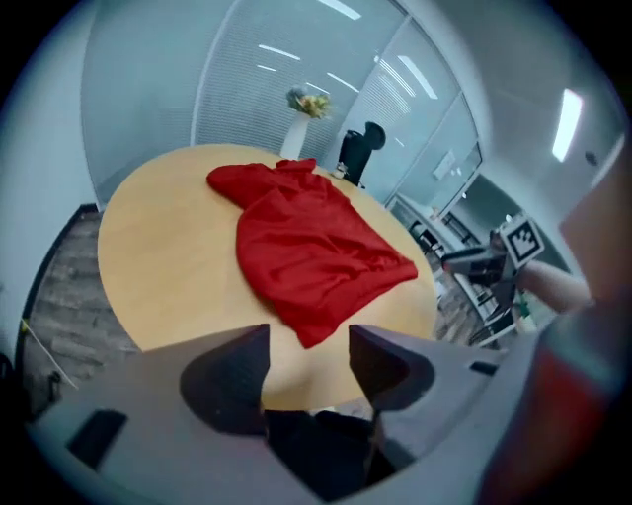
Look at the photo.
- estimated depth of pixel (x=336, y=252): 25.8 centimetres
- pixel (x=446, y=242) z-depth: 107.7 centimetres
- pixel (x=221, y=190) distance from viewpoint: 27.4 centimetres
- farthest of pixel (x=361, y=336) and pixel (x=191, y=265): Pixel (x=191, y=265)
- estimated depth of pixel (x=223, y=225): 22.1 centimetres
